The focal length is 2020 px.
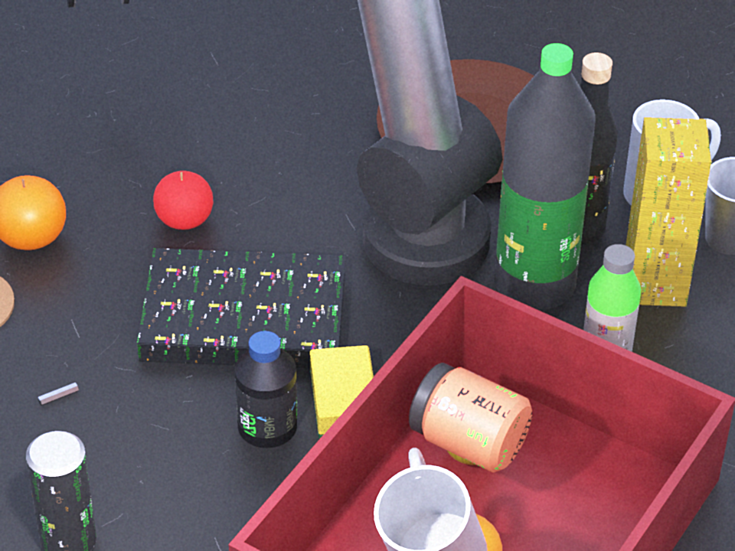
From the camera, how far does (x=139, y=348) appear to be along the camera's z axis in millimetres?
2071

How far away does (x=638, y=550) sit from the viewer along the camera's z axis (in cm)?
178.9

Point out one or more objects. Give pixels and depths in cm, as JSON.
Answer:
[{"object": "bottle", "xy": [544, 185], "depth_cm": 202.1}]

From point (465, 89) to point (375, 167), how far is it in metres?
0.331

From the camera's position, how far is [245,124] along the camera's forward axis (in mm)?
2356

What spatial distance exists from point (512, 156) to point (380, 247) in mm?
211

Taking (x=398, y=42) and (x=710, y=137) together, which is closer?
(x=398, y=42)

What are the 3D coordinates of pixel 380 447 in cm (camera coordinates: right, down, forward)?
(1.2, 16.8, 197.4)

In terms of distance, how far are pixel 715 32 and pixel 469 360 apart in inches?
25.92

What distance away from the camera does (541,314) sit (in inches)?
77.66

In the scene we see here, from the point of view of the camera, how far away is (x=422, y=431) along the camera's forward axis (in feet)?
6.274

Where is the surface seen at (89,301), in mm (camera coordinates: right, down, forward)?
(-295, 27, 2147)

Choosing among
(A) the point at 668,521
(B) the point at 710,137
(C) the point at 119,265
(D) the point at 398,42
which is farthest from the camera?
(B) the point at 710,137

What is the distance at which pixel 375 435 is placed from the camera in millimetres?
1950

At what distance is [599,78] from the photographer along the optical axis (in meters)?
2.073

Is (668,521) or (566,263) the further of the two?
(566,263)

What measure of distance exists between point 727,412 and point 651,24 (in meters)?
0.751

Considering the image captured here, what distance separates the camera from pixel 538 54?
245.5 centimetres
